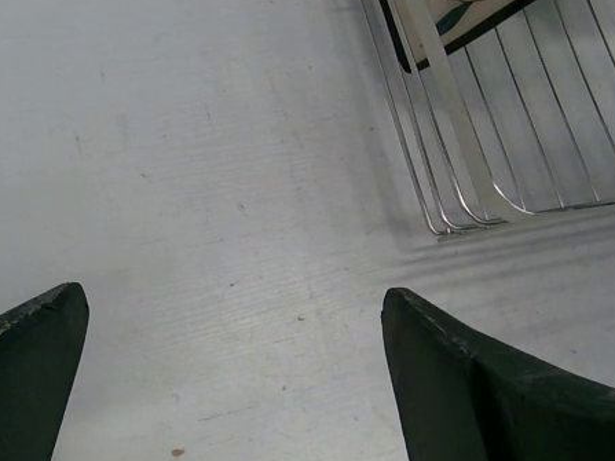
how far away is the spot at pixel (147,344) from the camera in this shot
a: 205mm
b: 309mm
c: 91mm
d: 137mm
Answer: b
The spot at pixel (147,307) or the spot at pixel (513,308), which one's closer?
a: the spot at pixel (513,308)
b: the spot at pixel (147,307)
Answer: b
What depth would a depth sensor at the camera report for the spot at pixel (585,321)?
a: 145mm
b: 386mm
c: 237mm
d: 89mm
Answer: b
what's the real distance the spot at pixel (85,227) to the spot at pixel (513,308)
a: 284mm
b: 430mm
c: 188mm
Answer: a
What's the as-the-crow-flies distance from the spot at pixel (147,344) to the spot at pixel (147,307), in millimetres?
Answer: 22mm
